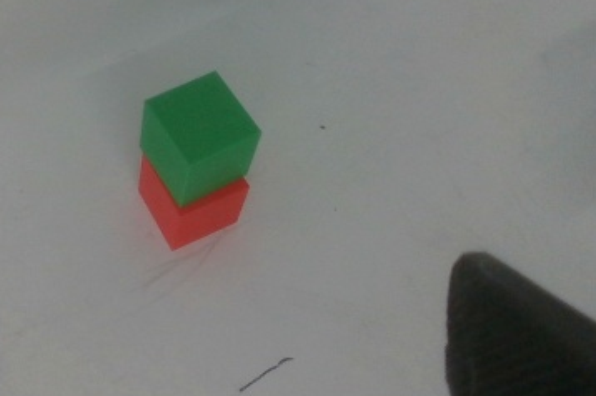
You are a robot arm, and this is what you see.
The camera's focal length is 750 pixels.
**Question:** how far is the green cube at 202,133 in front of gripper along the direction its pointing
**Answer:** 0.304 meters.

